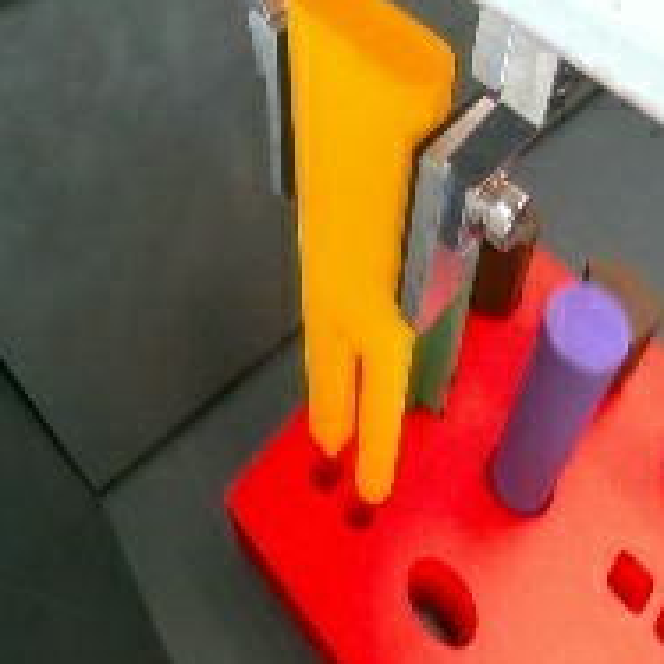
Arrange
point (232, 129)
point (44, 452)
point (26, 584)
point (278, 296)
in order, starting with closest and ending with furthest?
point (26, 584)
point (44, 452)
point (232, 129)
point (278, 296)

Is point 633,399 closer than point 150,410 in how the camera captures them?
Yes

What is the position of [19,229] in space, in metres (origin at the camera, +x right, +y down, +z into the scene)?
(-0.176, -0.043, 0.309)

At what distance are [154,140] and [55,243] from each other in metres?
0.075

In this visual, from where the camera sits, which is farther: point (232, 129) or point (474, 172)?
point (232, 129)

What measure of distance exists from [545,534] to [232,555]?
17.6 cm

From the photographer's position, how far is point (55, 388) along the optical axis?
12.90 inches

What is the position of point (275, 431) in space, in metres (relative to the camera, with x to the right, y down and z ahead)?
(-0.038, 0.050, 0.368)

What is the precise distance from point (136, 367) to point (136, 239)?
60 mm

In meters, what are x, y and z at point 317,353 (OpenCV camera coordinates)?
(-0.005, 0.006, 0.198)

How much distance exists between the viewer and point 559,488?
0.292 meters

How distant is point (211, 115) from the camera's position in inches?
14.02

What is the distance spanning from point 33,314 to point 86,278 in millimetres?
33

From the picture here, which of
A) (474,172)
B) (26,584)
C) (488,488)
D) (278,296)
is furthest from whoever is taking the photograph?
(278,296)

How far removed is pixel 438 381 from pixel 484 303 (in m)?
0.065

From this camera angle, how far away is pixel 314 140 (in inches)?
5.39

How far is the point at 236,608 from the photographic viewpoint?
1.039 ft

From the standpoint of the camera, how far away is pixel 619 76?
76 millimetres

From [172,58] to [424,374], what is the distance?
21.1cm

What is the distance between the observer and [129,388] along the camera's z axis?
0.347 meters

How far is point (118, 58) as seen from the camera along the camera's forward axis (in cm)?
32.7

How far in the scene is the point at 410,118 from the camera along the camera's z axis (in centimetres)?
11.2

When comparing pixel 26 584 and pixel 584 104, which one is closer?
pixel 26 584
